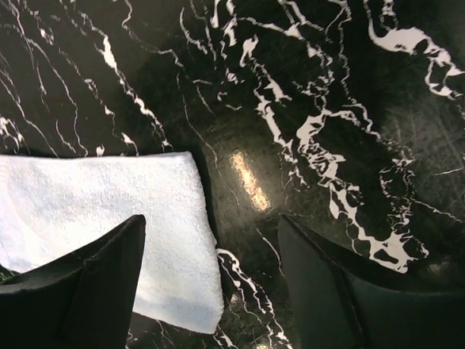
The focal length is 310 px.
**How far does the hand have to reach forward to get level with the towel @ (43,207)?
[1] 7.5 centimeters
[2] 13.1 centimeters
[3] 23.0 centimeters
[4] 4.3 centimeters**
2

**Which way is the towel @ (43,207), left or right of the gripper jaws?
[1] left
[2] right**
1

